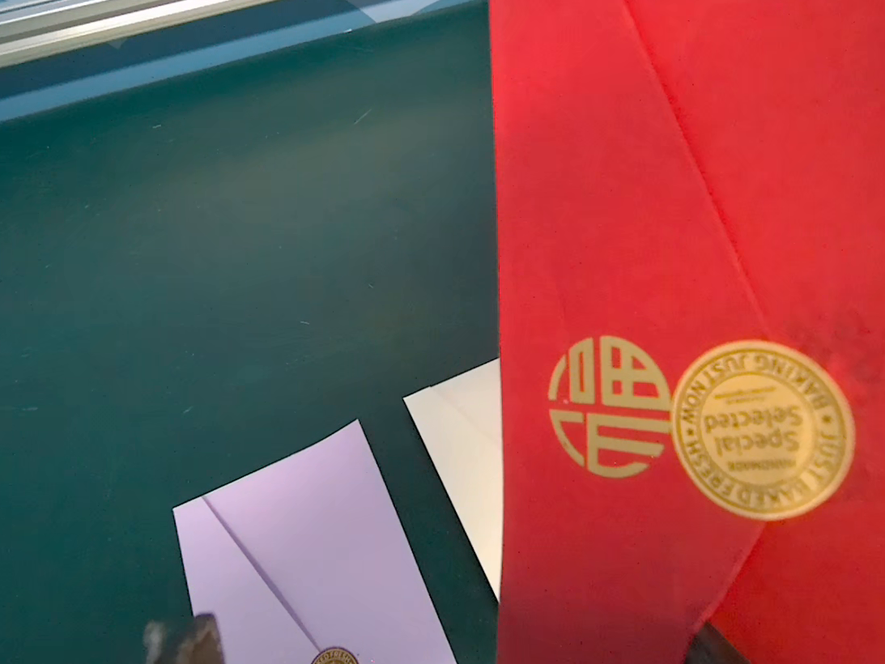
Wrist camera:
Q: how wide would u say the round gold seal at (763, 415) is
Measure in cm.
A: 2.6
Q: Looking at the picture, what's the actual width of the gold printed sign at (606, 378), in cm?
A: 2.0
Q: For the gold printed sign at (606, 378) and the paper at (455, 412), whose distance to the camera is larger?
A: paper
